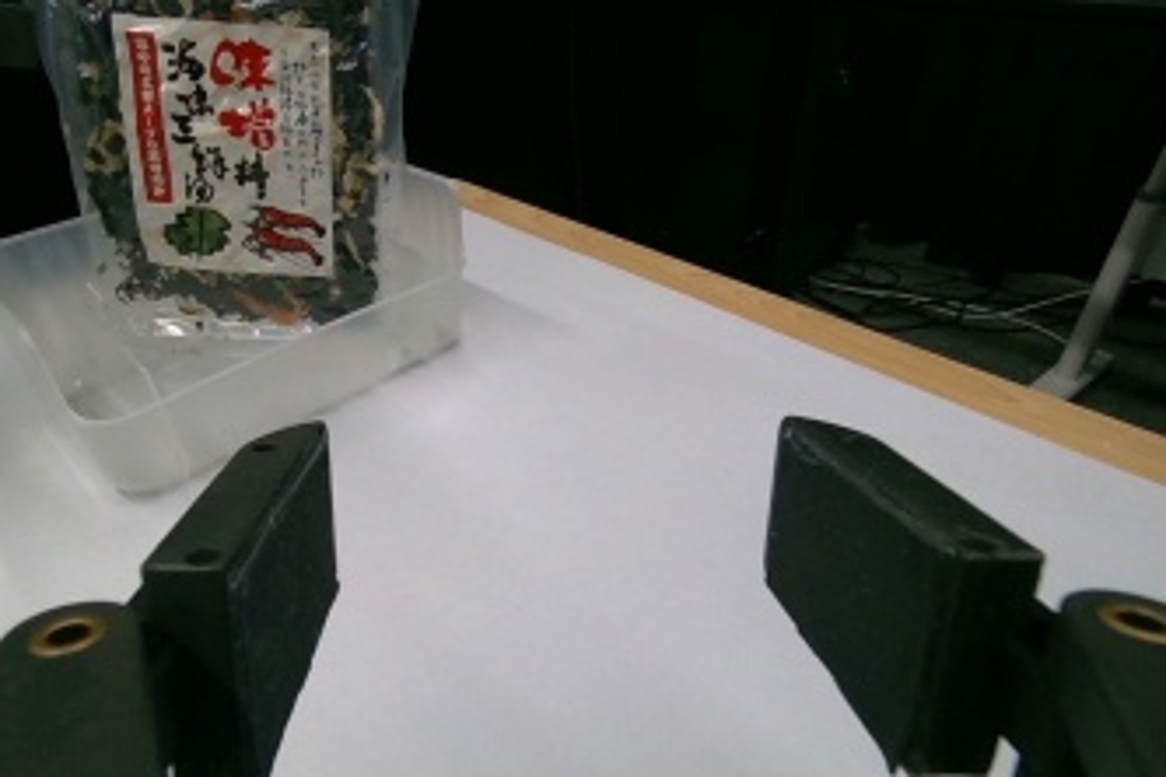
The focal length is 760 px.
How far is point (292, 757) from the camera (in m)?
0.25
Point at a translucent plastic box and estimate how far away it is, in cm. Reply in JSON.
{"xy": [159, 411], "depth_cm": 34.2}
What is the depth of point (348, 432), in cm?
39.4
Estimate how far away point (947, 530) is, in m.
0.07
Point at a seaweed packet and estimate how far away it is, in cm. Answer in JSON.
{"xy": [229, 96], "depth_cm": 34.9}
